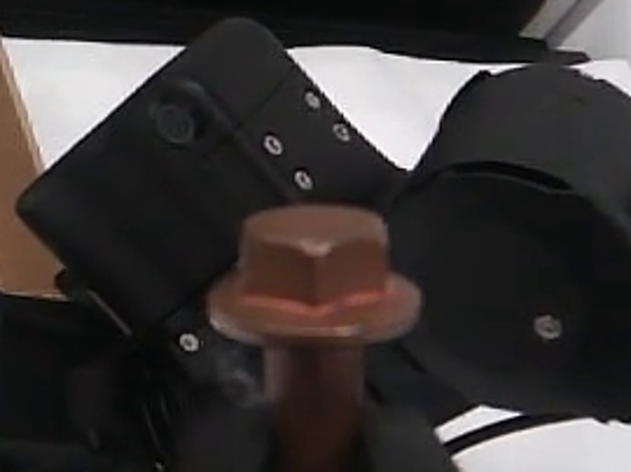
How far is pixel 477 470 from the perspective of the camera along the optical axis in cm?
57.2

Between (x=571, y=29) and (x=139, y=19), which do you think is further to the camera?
(x=571, y=29)

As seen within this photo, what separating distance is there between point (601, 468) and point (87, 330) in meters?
0.40

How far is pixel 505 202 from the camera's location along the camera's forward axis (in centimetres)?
24.5

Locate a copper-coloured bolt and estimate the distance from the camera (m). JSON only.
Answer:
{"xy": [316, 283], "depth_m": 0.103}

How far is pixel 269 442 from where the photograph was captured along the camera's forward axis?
0.354ft

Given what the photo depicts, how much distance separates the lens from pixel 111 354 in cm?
29.4

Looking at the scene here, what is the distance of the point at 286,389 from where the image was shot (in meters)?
0.11

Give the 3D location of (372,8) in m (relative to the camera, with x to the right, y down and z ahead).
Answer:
(0.040, -0.161, 0.807)

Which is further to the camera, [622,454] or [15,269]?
[622,454]

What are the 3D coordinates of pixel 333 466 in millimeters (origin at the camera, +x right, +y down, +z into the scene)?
(2, 21, 106)

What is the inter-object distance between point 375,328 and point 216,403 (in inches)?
6.95

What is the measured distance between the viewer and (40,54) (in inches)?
22.99

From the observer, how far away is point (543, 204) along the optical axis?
0.24 metres

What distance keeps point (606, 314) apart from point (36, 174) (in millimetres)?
283

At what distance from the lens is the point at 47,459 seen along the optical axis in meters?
0.28

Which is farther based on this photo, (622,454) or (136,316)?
(622,454)

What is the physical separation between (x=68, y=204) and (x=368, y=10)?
56.7cm
